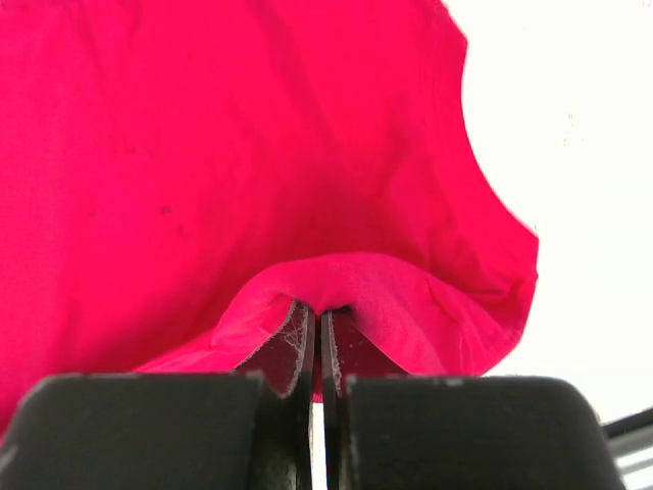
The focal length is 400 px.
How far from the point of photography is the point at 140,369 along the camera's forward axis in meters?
0.302

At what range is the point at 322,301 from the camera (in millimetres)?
129

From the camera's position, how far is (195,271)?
0.291m

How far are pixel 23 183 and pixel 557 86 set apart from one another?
0.366 metres

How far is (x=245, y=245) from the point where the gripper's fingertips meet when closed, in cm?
14.8

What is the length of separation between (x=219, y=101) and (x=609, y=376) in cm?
36.2

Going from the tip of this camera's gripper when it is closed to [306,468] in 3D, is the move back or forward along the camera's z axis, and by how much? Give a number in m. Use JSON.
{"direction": "back", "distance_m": 0.082}

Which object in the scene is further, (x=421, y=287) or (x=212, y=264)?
(x=212, y=264)

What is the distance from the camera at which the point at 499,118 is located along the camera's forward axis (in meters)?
0.262

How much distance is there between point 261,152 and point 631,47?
244 millimetres

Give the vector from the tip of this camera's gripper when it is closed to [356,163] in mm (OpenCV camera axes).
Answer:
(23, -75, 117)

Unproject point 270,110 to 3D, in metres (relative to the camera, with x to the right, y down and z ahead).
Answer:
(-0.035, -0.089, 0.261)

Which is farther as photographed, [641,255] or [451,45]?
[641,255]

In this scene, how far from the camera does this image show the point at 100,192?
27.7cm

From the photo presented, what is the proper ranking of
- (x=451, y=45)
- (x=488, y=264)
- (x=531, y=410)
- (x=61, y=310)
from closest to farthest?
(x=531, y=410)
(x=451, y=45)
(x=488, y=264)
(x=61, y=310)

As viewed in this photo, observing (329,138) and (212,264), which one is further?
(212,264)

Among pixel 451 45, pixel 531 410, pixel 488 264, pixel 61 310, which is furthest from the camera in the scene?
pixel 61 310

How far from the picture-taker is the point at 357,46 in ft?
0.808

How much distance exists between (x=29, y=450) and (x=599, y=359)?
1.241ft

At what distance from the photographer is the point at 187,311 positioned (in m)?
0.299

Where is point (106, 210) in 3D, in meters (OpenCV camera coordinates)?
(-0.155, -0.025, 0.281)

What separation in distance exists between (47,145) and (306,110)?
0.178 m

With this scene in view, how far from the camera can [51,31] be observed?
24.9 cm

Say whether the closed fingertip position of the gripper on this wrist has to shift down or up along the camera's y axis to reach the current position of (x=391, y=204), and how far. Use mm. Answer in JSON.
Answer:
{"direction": "up", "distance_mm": 49}

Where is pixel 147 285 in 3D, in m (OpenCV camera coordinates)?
(-0.132, 0.029, 0.295)

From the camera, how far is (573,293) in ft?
0.973

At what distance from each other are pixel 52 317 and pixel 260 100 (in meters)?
0.227
